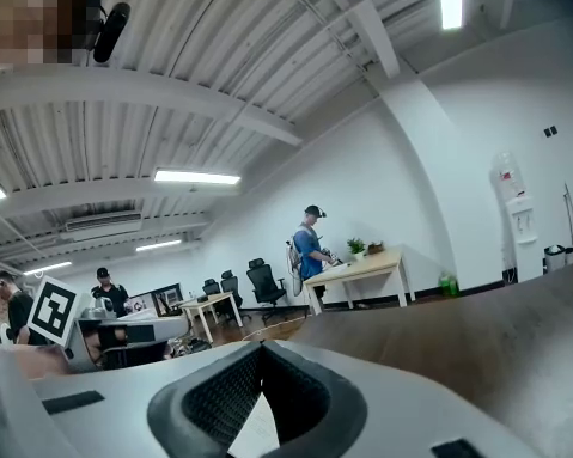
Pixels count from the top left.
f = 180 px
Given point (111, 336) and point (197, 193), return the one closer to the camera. Point (111, 336).
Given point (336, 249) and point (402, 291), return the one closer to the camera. Point (402, 291).
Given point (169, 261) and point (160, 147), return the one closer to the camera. Point (160, 147).
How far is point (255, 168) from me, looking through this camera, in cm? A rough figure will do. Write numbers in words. Three hundred sixty-two centimetres.
